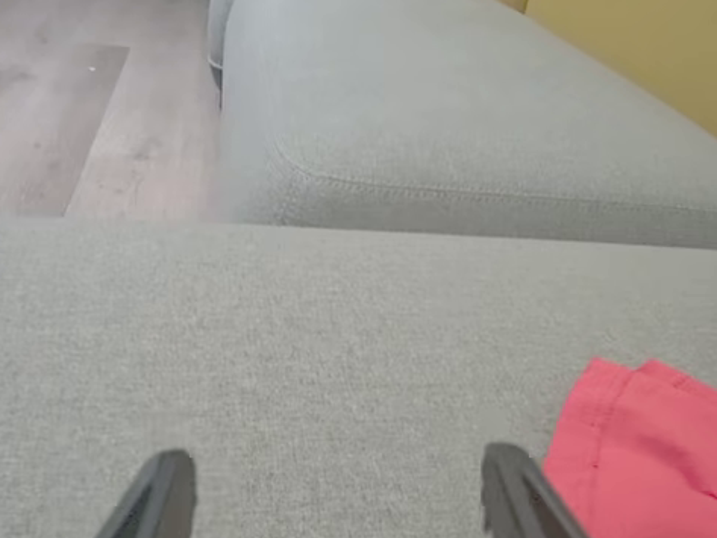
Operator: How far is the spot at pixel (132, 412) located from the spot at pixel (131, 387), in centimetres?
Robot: Approximately 1.6 cm
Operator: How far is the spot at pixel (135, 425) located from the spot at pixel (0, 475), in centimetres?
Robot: Approximately 4.8 cm
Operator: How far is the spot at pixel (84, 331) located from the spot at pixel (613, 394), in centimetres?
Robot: Approximately 22.0 cm
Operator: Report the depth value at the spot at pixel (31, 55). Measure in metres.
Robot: Approximately 2.142 m
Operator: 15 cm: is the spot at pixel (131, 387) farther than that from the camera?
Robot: Yes
